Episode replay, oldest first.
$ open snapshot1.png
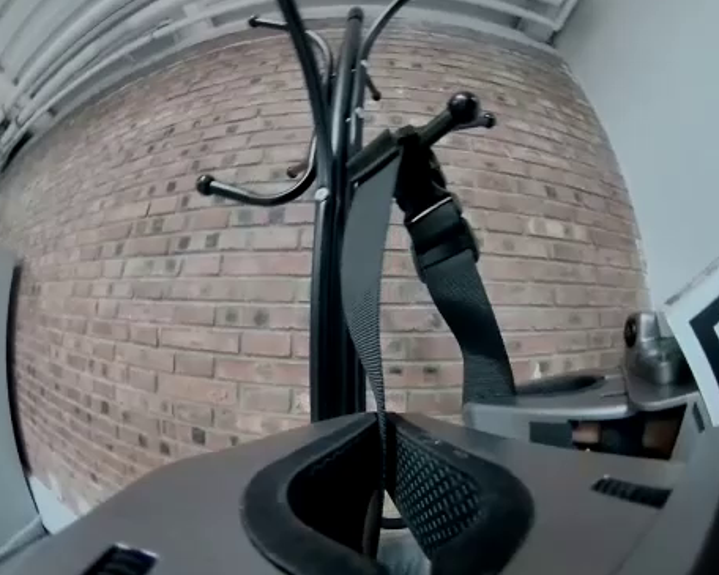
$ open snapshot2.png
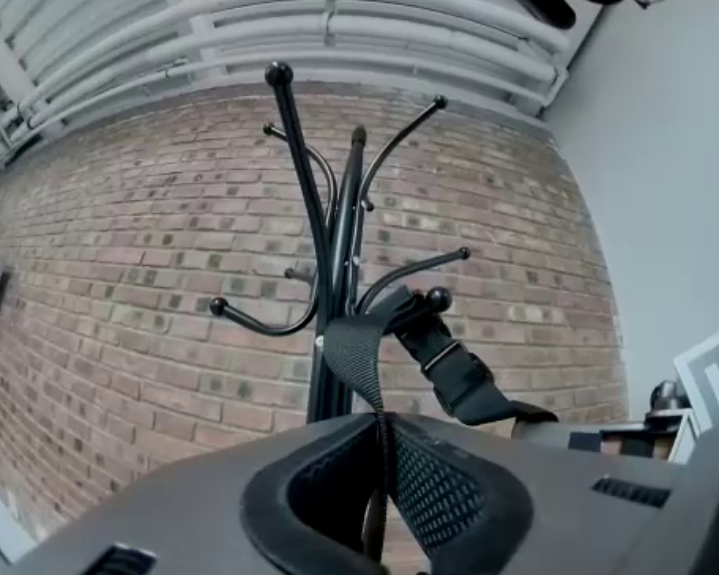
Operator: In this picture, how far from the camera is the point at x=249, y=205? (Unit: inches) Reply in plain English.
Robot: About 25.4 inches from the camera.
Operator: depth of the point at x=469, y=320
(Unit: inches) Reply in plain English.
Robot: About 21.6 inches from the camera.
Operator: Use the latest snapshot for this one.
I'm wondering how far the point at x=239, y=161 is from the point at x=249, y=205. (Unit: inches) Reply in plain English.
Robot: About 8.6 inches, straight-line.
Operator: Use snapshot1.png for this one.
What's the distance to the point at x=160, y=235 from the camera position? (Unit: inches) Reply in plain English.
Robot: Roughly 21.5 inches.
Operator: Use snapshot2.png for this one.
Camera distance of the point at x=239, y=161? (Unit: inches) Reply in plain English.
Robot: Looks like 28.1 inches.
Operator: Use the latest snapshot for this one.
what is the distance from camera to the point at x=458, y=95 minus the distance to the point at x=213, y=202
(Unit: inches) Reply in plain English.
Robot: About 12.7 inches.
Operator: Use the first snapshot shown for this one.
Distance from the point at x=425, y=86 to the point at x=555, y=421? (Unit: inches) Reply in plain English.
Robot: Just about 34.7 inches.
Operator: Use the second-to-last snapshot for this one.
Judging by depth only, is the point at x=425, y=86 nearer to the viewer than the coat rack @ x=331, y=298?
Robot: no
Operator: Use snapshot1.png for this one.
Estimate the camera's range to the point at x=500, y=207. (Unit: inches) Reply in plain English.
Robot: Close to 20.5 inches.
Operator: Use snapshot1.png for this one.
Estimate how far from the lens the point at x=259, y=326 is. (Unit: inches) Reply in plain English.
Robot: 19.4 inches from the camera.
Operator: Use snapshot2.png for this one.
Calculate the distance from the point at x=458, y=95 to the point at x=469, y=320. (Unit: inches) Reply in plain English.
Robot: About 46.2 inches apart.
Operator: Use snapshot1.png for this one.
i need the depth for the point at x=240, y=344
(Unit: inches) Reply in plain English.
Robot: Somewhere near 19.2 inches.
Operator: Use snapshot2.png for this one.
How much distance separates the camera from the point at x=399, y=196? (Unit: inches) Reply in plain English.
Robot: Looks like 26.6 inches.
